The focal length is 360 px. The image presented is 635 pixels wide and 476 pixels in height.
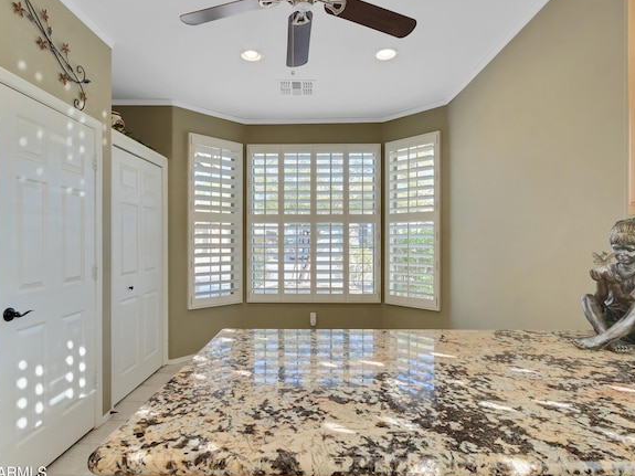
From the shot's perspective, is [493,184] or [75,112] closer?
[75,112]

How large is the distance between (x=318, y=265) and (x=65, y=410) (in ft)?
8.97

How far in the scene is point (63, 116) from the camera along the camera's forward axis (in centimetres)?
215

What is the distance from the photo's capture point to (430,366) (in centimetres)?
114

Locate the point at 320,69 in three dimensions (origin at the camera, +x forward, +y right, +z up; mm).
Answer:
(3015, 26, 1442)

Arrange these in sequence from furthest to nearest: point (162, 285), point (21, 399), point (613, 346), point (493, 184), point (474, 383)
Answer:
point (162, 285)
point (493, 184)
point (21, 399)
point (613, 346)
point (474, 383)

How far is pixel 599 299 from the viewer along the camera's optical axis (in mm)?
1367

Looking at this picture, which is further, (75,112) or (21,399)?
(75,112)

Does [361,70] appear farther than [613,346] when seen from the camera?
Yes

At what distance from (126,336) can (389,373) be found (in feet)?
8.92

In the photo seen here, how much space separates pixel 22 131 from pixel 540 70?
2.97 metres

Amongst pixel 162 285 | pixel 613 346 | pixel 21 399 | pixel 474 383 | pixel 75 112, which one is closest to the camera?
pixel 474 383

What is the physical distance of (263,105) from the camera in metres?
3.84

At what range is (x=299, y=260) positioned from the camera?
432 cm

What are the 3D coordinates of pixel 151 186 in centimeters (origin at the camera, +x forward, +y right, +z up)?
(342, -161, 51)

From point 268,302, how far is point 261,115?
2220 mm

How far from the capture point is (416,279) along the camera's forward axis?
3.96m

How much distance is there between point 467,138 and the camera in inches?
129

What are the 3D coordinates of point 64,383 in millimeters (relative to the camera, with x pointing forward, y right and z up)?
(2172, -1553, -893)

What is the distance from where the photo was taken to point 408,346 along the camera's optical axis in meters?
1.35

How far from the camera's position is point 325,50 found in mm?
2711

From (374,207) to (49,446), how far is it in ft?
11.6

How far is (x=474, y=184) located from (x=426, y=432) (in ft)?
9.18
